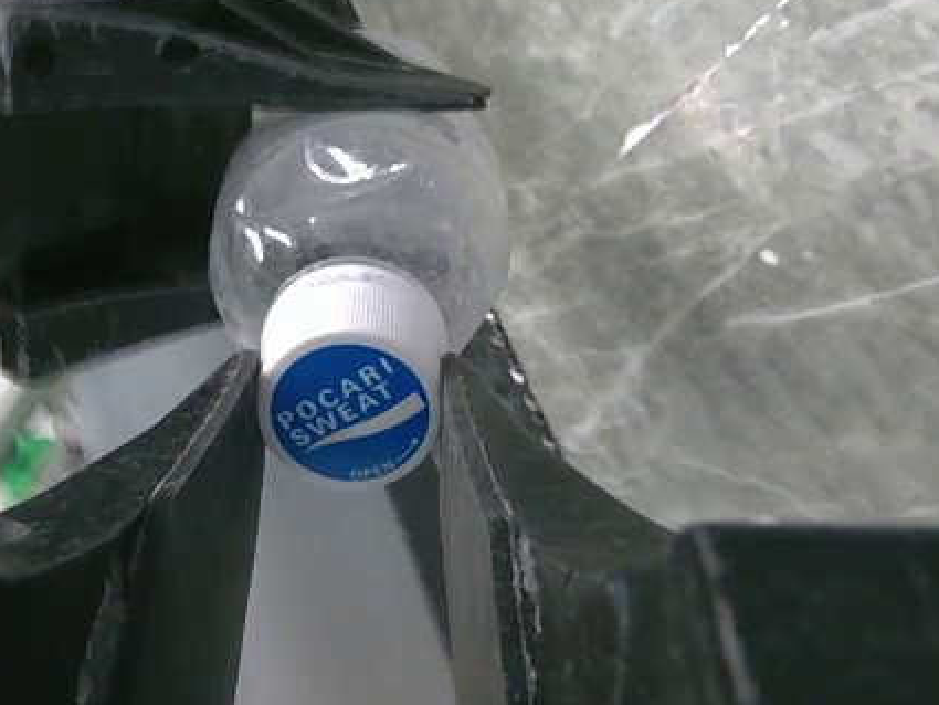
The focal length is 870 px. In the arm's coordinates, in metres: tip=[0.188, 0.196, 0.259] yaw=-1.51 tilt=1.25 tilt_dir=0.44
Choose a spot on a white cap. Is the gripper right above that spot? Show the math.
White cap: pixel (354, 330)
Where the gripper would land: (352, 372)
Error right in the image ≈ 0.011 m
Error up in the image ≈ 0.005 m
Image right, in the arm's axes = (cos(yaw), sin(yaw)) = (cos(-1.51), sin(-1.51)) = (0.061, -0.998)
Image up, in the arm's axes = (-sin(yaw), cos(yaw)) = (0.998, 0.061)
Move = error right × image right + error up × image up = 0.011 × (0.061, -0.998) + 0.005 × (0.998, 0.061) = (0.006, -0.011) m
Goal = tip + move = (0.188, 0.196) + (0.006, -0.011) = (0.194, 0.185) m
Distance to move = √(0.006² + (-0.011)²) = 0.013 m
Lined up (within 0.02 m)? 0.013 < 0.02, so yes
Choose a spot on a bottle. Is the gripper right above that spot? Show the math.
Bottle: pixel (314, 290)
Where the gripper would land: (352, 372)
Error right in the image ≈ -0.001 m
Error up in the image ≈ 0.013 m
Image right, in the arm's axes = (cos(yaw), sin(yaw)) = (cos(-1.51), sin(-1.51)) = (0.061, -0.998)
Image up, in the arm's axes = (-sin(yaw), cos(yaw)) = (0.998, 0.061)
Move = error right × image right + error up × image up = -0.001 × (0.061, -0.998) + 0.013 × (0.998, 0.061) = (0.013, 0.002) m
Goal = tip + move = (0.188, 0.196) + (0.013, 0.002) = (0.201, 0.198) m
Distance to move = √(0.013² + 0.002²) = 0.013 m
Lined up (within 0.02 m)? 0.013 < 0.02, so yes
